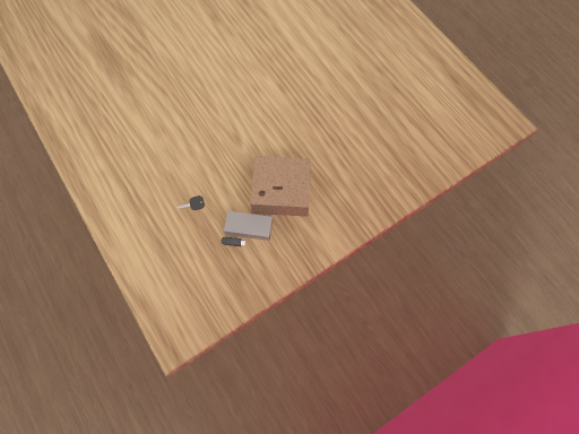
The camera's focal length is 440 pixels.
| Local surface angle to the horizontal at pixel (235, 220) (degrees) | 0° |
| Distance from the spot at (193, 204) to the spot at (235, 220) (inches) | 3.3 in |
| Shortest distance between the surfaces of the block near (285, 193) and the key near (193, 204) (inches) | 3.2 in |
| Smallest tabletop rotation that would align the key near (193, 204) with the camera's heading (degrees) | 78° |
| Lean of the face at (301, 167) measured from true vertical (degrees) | 90° |
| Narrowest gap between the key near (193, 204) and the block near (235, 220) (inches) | 1.8 in |
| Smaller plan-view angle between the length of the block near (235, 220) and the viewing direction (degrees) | 79° |
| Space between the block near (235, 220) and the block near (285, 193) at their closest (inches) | 0.3 in |
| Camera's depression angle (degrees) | 70° |
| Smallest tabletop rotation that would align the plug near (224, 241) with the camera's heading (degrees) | 81° |
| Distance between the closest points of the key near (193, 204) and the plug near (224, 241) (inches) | 2.5 in |
